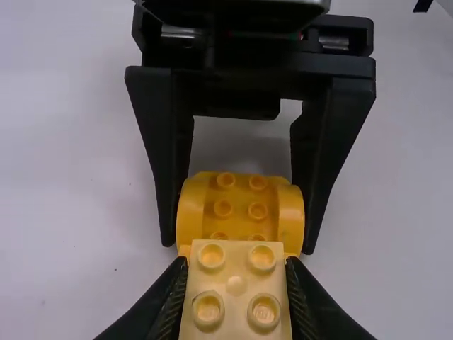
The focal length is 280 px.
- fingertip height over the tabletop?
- 3.8 cm
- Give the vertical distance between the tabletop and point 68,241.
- 0.0 cm
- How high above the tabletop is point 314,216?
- 2.3 cm
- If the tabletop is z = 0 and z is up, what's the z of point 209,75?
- 6.8 cm
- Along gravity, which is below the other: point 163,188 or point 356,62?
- point 163,188
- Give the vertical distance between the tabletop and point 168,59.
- 7.1 cm
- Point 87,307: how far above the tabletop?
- 0.0 cm
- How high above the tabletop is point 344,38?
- 7.9 cm
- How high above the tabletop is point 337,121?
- 6.1 cm
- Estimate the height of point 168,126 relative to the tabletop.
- 5.4 cm
